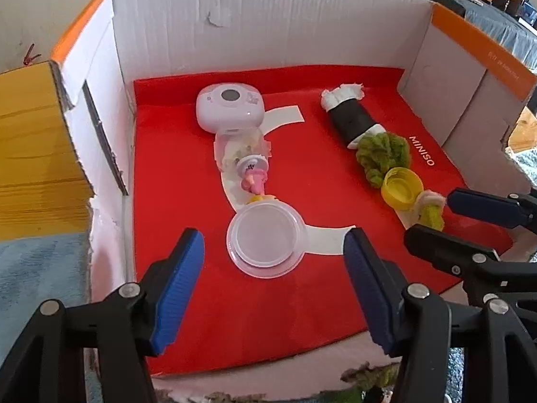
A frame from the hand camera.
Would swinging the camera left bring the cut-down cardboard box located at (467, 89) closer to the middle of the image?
no

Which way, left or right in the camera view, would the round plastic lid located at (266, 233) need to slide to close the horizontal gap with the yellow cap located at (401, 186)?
right

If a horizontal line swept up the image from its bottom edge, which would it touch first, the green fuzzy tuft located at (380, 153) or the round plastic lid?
the round plastic lid

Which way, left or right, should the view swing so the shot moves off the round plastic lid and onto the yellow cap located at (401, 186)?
right

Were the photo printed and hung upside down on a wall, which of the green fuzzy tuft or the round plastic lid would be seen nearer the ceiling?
the round plastic lid

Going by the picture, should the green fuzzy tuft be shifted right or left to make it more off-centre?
right

